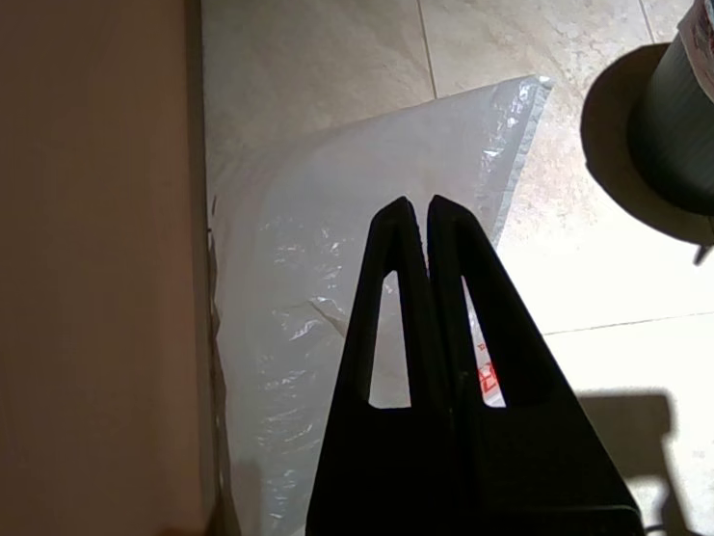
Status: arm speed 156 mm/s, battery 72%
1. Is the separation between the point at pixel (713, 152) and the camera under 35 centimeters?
No.
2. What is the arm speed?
156 mm/s
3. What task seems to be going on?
The gripper may be about to pick up the plastic from the floor, though it isn't holding it yet.
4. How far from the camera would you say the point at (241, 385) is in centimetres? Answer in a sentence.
It's roughly 48.3 centimeters from the lens.
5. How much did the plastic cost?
I can't tell its price from the photo.
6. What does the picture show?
A black two-fingered gripper points over a pale plastic bag or sheet on a tiled floor, with a brown surface on the left and a dark cylindrical object on a round base at the upper right.
